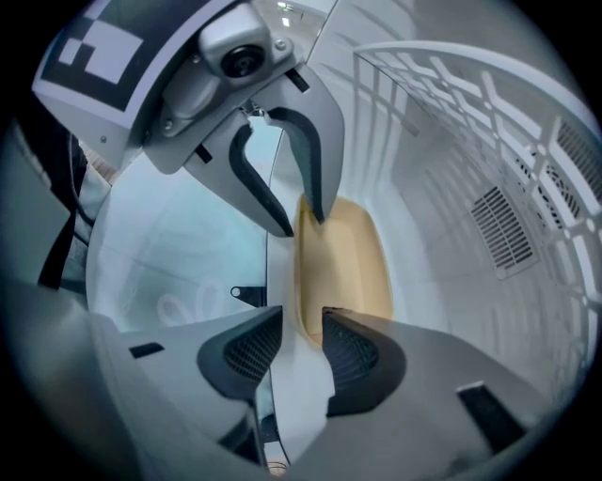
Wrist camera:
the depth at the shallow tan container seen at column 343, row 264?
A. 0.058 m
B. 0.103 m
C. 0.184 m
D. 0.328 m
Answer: C
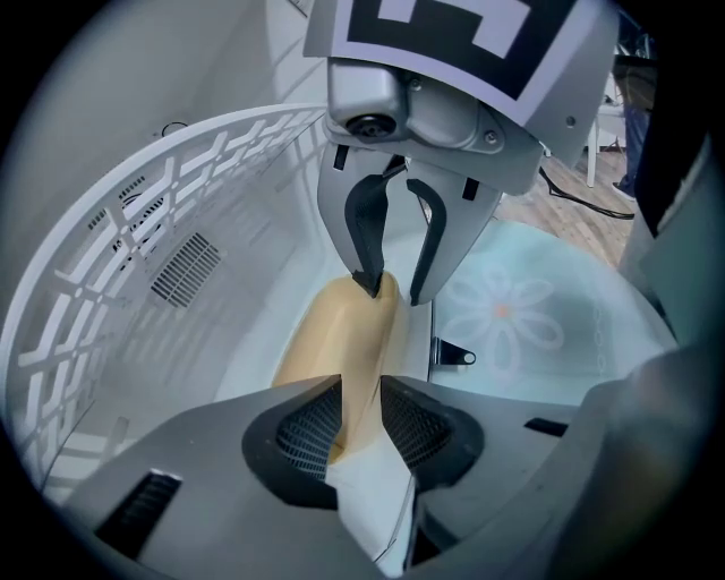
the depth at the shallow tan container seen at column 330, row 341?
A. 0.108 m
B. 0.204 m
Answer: B
